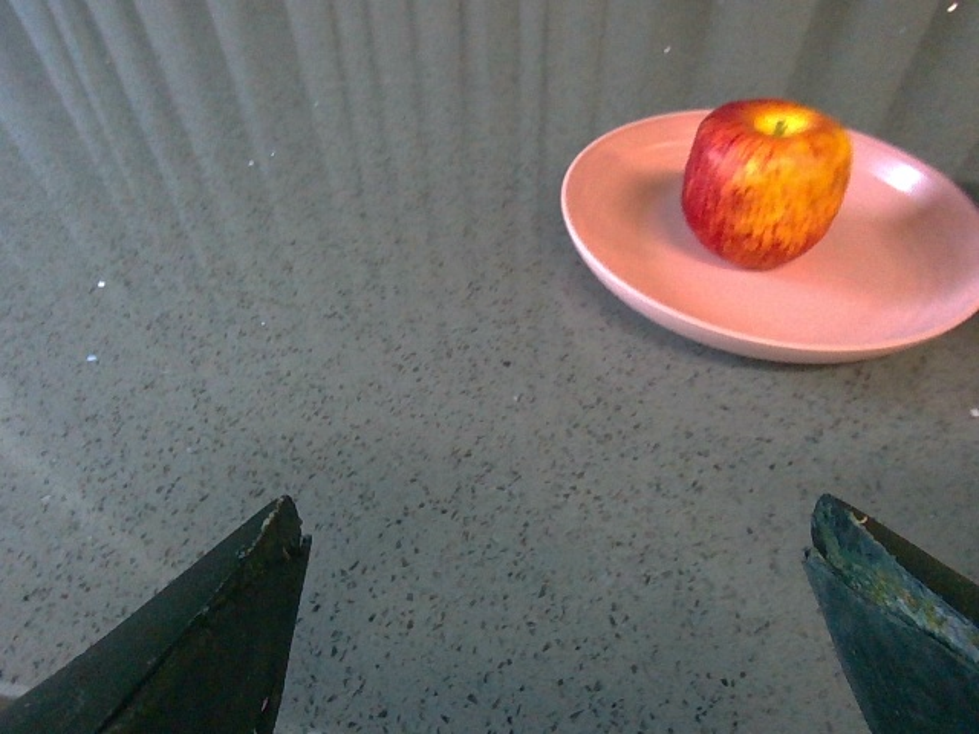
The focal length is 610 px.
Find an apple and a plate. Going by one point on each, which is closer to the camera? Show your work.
Apple: at (767, 175), depth ≈ 25.0 cm
Plate: at (889, 282), depth ≈ 28.4 cm
Depths: 25.0 < 28.4
Closer to the camera: apple
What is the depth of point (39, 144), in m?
0.424
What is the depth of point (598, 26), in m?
0.535
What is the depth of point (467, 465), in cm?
23.0
